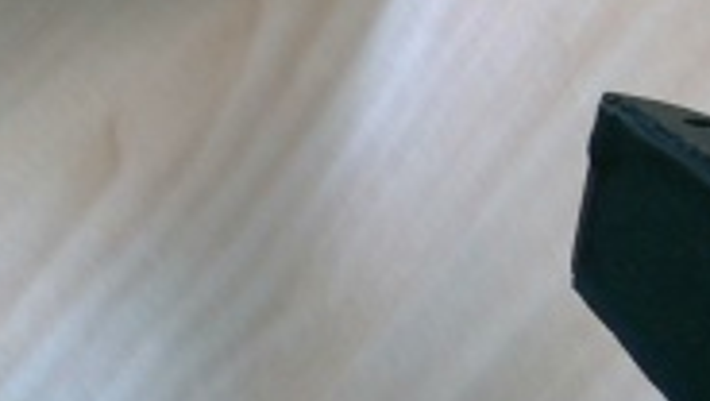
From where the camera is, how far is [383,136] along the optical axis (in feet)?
0.634

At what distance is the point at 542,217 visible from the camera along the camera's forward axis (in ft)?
0.593

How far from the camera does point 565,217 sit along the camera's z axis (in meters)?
0.180

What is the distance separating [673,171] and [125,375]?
12.3cm

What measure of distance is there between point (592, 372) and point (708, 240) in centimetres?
8.3

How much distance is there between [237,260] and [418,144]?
0.157ft

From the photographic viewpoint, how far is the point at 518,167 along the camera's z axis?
7.32 inches

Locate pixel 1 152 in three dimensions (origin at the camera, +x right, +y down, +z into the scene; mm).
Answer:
(-90, -12, 204)

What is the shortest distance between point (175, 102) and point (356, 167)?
50mm

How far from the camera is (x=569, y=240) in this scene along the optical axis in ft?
0.584

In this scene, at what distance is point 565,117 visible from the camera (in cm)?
19.0

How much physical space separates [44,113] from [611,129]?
15.3 centimetres

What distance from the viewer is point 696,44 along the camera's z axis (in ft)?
0.635

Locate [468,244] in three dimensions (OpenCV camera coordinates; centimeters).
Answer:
(2.3, 0.9, 18.0)

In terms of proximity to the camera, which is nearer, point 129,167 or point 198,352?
point 198,352

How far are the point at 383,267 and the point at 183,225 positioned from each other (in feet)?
0.153

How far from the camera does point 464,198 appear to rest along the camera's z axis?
7.27 inches

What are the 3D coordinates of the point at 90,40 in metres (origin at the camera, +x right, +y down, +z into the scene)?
(-0.071, -0.043, 0.216)

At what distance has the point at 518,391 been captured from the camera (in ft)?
0.546

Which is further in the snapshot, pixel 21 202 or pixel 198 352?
pixel 21 202
